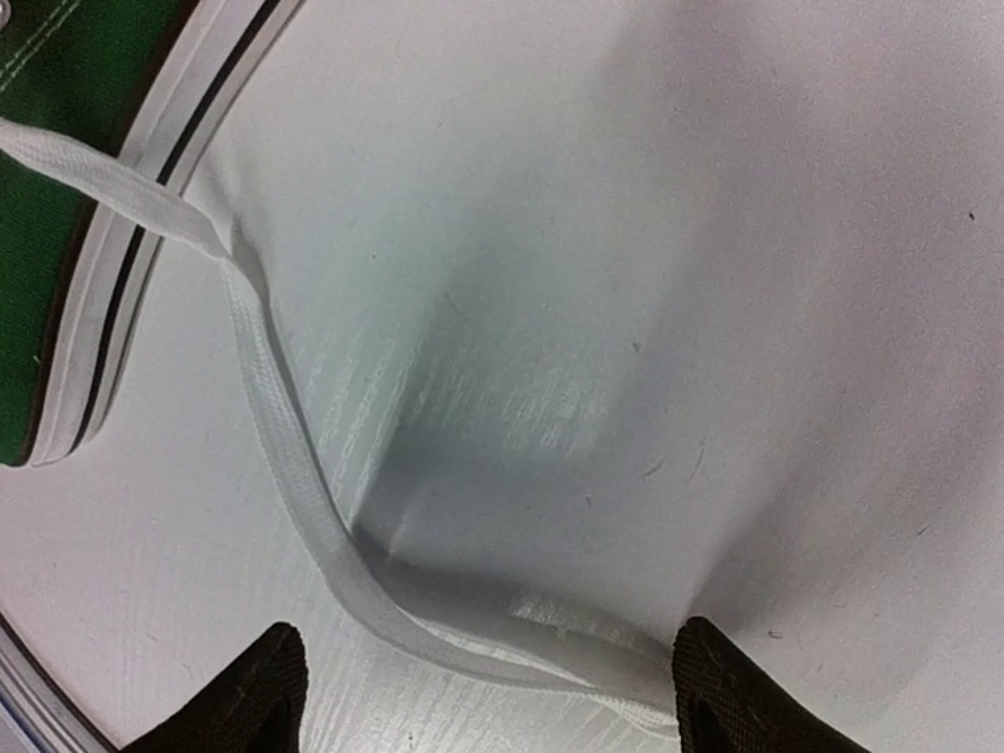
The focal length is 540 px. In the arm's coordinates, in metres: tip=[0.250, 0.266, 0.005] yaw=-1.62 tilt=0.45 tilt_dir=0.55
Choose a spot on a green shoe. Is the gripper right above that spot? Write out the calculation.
Green shoe: pixel (137, 79)
Spot straight below the gripper: (517, 615)
Error right in the picture ≈ -0.073 m
Error up in the picture ≈ 0.114 m
Picture right, in the arm's axes = (cos(yaw), sin(yaw)) = (cos(-1.62), sin(-1.62)) = (-0.049, -0.999)
Picture up, in the arm's axes = (-sin(yaw), cos(yaw)) = (0.999, -0.049)
Move = error right × picture right + error up × picture up = -0.073 × (-0.049, -0.999) + 0.114 × (0.999, -0.049) = (0.117, 0.067) m
Target = tip + move = (0.250, 0.266) + (0.117, 0.067) = (0.367, 0.333) m
Distance to move = √(0.117² + 0.067²) = 0.135 m
Lined up (within 0.02 m)? 0.135 ≥ 0.02, so no
